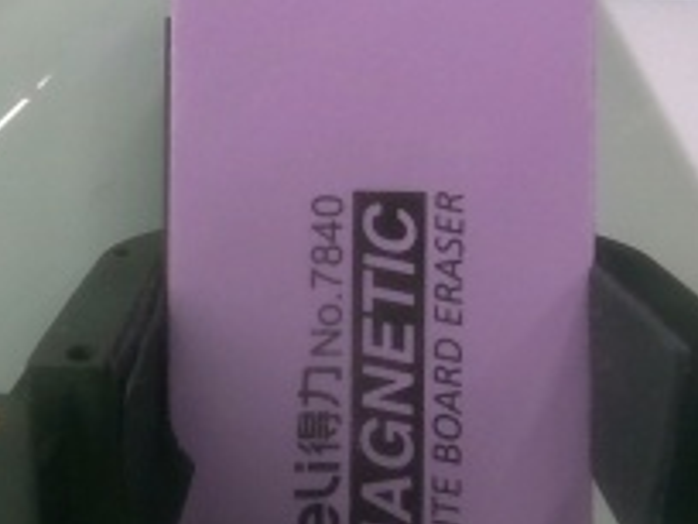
the surface at (484, 327) distance from lens = 8.7 centimeters
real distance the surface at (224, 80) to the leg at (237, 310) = not in frame
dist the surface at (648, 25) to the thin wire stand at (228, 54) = thin wire stand not visible
lens-to-surface at (460, 265) distance = 8.7 centimeters
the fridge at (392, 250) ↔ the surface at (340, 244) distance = fridge not visible
camera depth of the purple whiteboard eraser at (388, 289) = 8.6 centimeters
